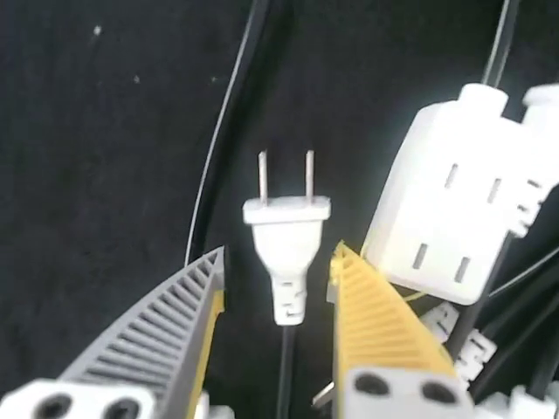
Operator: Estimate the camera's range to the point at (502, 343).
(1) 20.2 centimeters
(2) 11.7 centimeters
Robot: (2)
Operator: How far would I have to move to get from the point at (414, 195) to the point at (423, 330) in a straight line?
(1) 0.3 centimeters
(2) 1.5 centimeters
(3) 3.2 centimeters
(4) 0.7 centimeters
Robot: (3)
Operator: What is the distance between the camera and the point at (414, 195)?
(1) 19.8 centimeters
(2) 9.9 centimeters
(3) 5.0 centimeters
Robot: (2)
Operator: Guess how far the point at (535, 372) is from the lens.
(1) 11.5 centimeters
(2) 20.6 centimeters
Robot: (1)
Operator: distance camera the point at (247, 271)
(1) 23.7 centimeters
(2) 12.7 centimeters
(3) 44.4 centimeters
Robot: (2)
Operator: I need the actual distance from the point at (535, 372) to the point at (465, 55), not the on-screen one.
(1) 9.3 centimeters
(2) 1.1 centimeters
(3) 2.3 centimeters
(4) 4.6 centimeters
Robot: (1)
